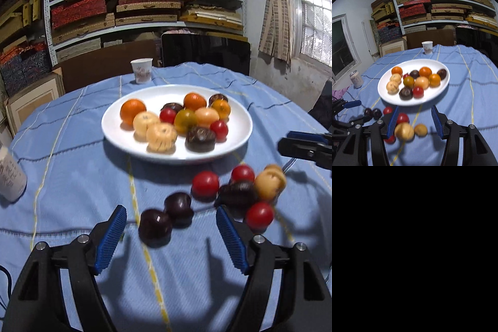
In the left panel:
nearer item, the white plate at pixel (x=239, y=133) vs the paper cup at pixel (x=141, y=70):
the white plate
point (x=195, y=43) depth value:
104.3 cm
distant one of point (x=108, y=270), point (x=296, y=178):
point (x=296, y=178)
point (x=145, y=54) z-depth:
107.5 cm
